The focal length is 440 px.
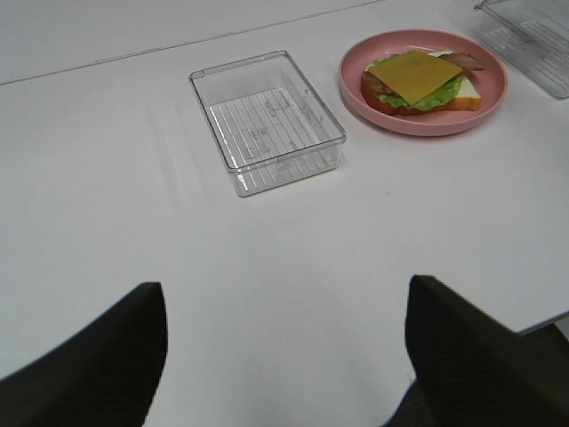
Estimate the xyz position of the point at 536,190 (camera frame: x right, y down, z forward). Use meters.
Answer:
(0.267, -0.003, 0.466)

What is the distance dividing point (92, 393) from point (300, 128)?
0.487 metres

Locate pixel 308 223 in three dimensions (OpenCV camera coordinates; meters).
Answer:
(0.026, 0.030, 0.449)

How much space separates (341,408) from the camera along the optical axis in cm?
33.2

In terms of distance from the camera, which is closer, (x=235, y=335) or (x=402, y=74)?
(x=235, y=335)

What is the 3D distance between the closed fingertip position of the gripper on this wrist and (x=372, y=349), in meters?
0.269

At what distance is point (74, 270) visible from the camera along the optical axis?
1.386ft

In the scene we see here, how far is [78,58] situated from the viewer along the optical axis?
2.215 feet

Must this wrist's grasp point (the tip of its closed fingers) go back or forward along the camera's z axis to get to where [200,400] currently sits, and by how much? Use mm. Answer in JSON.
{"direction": "forward", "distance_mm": 219}

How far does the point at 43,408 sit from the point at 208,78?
533mm

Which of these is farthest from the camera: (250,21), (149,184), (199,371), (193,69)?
(250,21)

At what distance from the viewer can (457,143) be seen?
518 mm

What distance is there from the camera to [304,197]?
1.554 feet

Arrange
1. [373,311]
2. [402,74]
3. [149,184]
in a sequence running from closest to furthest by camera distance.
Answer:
[373,311] < [149,184] < [402,74]

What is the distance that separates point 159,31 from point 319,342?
1.881 feet

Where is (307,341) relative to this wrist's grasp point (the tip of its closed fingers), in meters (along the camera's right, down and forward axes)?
(0.020, 0.091, 0.246)

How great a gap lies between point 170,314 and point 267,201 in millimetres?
152

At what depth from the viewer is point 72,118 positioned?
577 mm

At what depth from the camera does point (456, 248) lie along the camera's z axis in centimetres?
42.2

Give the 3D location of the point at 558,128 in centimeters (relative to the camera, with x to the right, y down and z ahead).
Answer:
(33.0, -7.8, 53.0)

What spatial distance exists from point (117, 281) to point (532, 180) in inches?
17.27

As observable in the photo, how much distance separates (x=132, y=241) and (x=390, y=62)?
0.391 m

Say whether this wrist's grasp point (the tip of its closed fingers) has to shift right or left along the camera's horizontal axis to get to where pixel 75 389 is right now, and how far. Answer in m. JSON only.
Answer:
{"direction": "left", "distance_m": 0.033}

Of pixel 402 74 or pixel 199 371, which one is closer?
pixel 199 371

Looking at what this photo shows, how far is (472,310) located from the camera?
0.317 ft

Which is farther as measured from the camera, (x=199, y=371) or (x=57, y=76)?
(x=57, y=76)

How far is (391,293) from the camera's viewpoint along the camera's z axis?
39.4cm
